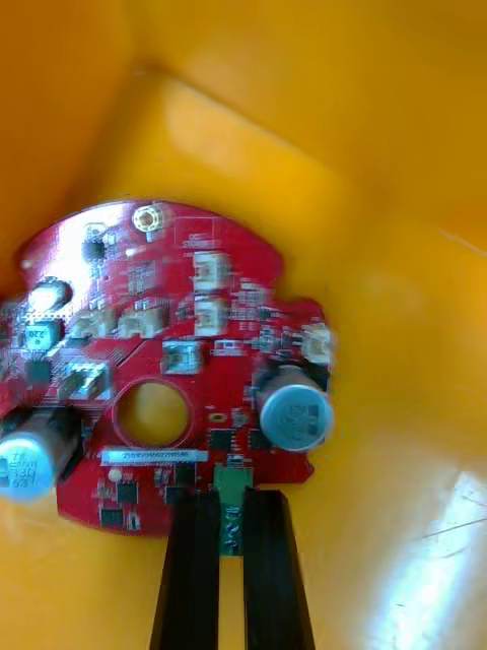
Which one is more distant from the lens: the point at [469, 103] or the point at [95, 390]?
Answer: point at [95, 390]
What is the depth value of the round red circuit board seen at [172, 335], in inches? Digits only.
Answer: 4.0
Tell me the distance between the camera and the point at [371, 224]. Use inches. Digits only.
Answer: 4.3
